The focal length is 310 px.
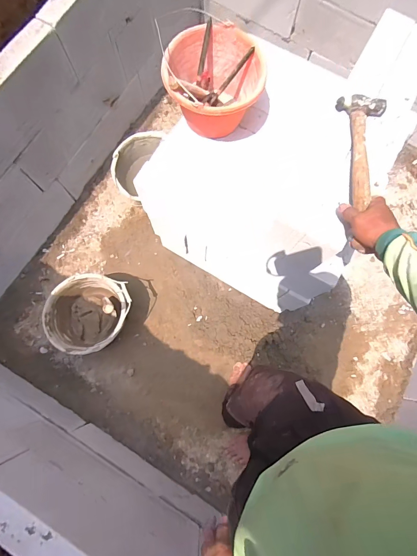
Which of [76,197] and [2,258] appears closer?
[2,258]

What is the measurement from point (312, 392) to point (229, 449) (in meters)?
0.756

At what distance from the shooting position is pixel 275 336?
1.270 m

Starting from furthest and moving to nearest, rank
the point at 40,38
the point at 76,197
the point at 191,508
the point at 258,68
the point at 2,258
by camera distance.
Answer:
the point at 76,197 → the point at 2,258 → the point at 191,508 → the point at 40,38 → the point at 258,68

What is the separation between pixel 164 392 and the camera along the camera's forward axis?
125.5 centimetres

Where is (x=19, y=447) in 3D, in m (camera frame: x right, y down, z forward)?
(-0.481, 0.432, 0.803)

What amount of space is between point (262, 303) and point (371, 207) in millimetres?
817

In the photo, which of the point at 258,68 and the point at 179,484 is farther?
the point at 179,484

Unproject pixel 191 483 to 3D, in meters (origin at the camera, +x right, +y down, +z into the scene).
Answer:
(-0.061, 0.758, 1.164)

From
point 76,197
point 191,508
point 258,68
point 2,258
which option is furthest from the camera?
point 76,197

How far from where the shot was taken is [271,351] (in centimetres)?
126.9

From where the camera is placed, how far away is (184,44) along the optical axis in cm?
76.2

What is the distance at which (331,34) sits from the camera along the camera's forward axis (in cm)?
127.3

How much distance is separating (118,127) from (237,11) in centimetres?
73.8

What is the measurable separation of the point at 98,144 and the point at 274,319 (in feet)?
3.524

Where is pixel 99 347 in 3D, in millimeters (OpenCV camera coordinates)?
(-389, 247, 1119)

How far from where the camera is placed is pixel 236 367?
4.166 feet

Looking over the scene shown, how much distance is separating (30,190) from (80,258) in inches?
13.31

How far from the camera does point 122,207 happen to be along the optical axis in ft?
4.728

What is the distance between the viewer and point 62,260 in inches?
53.99

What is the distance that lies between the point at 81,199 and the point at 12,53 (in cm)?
59.4

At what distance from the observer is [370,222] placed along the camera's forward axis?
0.522 meters
